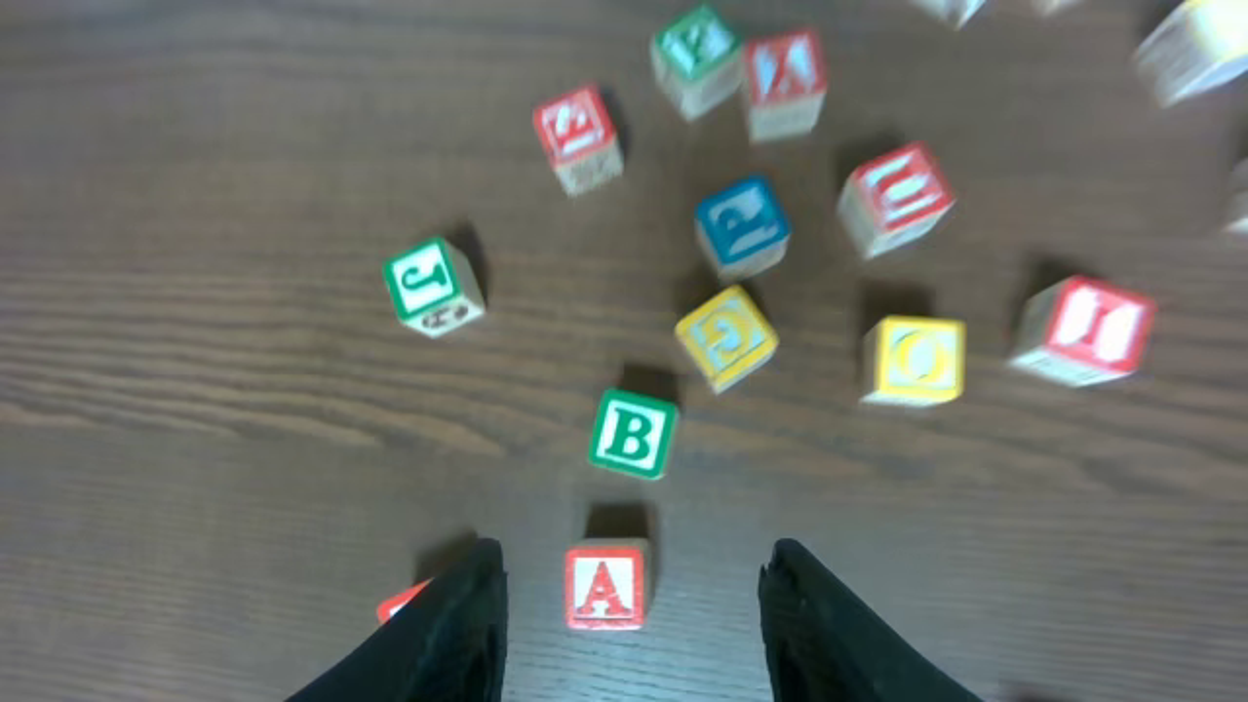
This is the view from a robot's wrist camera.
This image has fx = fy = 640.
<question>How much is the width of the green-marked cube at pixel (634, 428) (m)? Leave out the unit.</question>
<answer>0.030</answer>
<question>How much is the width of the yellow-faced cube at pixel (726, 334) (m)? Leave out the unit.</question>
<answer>0.032</answer>
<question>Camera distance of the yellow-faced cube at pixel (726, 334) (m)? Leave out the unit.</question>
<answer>0.252</answer>
